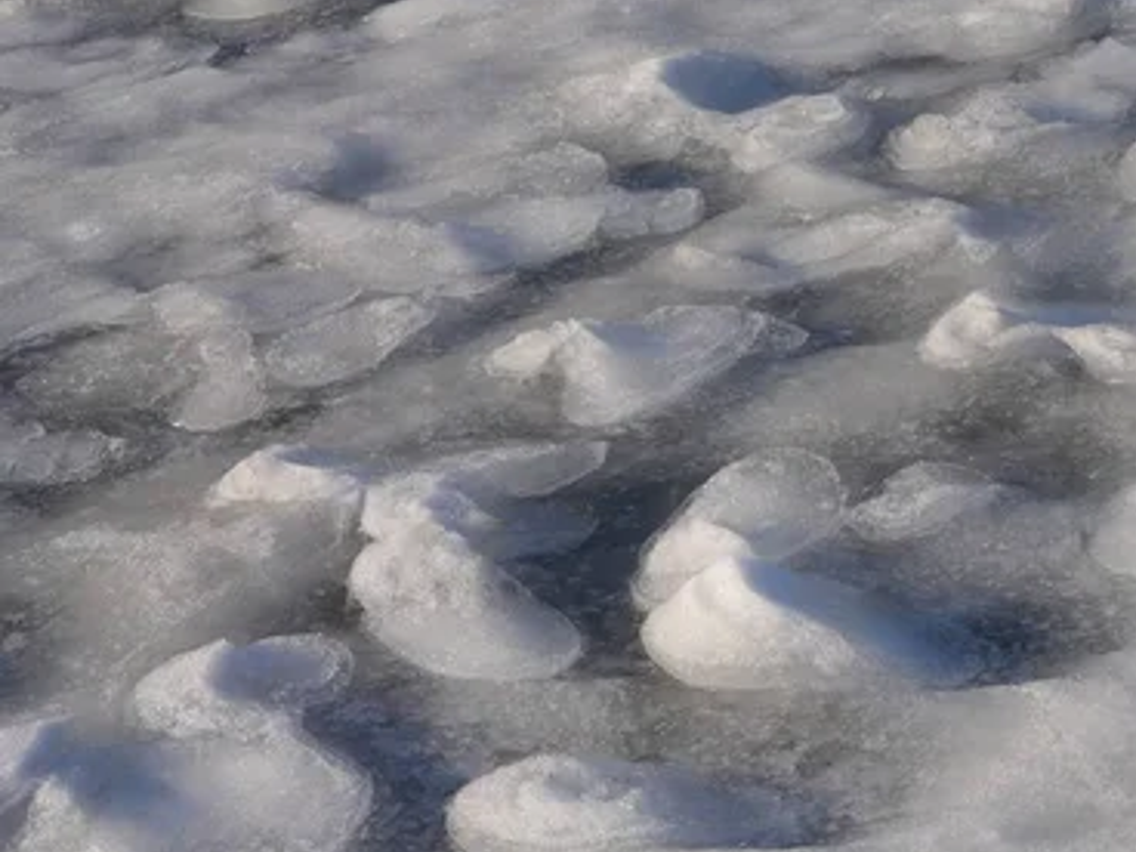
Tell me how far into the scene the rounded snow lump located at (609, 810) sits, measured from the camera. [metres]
Roughly 3.213 metres.

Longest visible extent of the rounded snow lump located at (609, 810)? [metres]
Roughly 0.330 metres.

